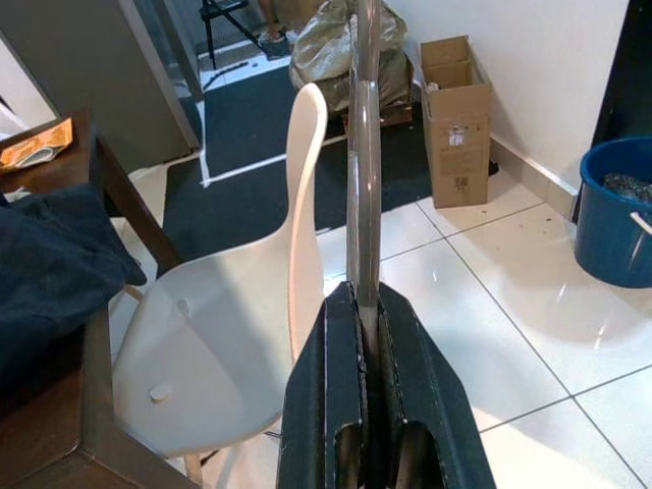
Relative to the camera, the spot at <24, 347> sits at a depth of 276 mm.
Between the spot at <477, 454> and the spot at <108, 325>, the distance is 374 mm.
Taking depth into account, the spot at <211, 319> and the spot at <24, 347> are 486 mm apart.
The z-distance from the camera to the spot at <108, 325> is 365 mm.
